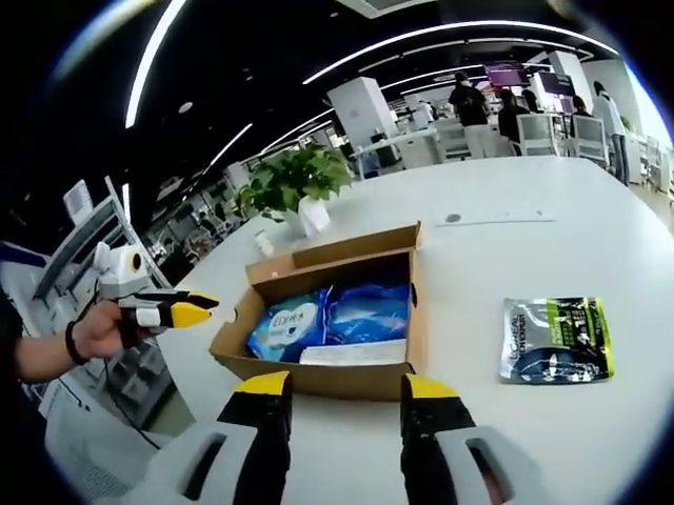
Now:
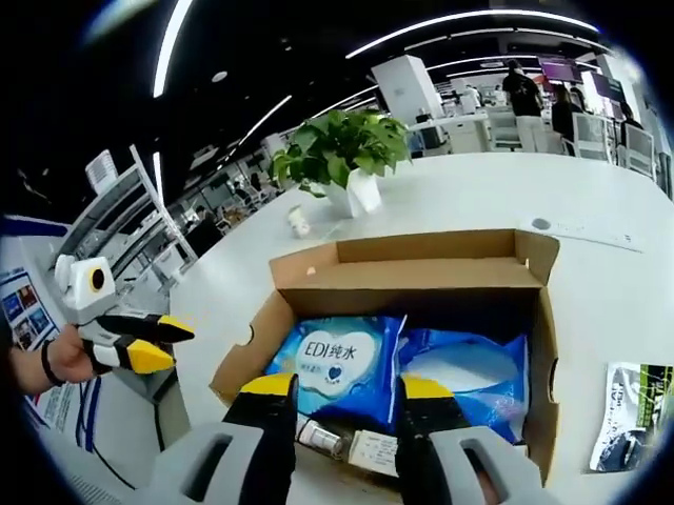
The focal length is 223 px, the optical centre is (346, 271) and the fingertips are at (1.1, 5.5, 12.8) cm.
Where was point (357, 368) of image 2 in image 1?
[306, 323]
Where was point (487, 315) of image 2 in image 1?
[382, 276]
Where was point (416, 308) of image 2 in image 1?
[339, 281]
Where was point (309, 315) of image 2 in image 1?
[274, 301]
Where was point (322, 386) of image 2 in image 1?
[285, 340]
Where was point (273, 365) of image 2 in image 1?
[252, 337]
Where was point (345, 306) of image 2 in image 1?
[297, 289]
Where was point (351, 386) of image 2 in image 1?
[302, 334]
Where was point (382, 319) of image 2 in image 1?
[319, 291]
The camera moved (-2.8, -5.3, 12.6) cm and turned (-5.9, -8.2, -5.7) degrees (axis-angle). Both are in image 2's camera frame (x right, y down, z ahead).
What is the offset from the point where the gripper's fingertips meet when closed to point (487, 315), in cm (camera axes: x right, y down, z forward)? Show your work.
Same point in image 1: (382, 276)
Lens distortion: too large to triangulate
Depth by eye ~ 15.8 cm
Right of the camera ~ 11.8 cm
Down from the camera ~ 3.7 cm
From the fingertips = (right, down, depth) - fingertips = (11.8, 3.7, 15.8) - (1.1, 5.5, 12.8) = (10.7, -1.8, 3.0) cm
Is that point where the fingertips would close? no
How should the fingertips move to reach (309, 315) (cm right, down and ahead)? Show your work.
Same point in image 1: (274, 301)
Lens distortion: small
Without the rotation = (274, 301) rotated by (5.9, 8.2, 5.7) degrees = (307, 272)
Disparity in y = 272 - 315 = -43 px
Pixels from centre = 272 - 271 = 1 px
Depth = (focal length * move down - pixels from centre * move ahead) / disparity = (223 * (-5.3) - 1 * 12.6) / (-43) = (-1181.9 - 12.6) / (-43) = -1194.5 / (-43) = 27.8 cm
Right of the camera ~ -4.7 cm
Down from the camera ~ 5.6 cm
From the fingertips = (right, down, depth) - fingertips = (-4.7, 5.6, 27.8) - (1.1, 5.5, 12.8) = (-5.8, 0.1, 15.0) cm
Is that point where the fingertips would close? no
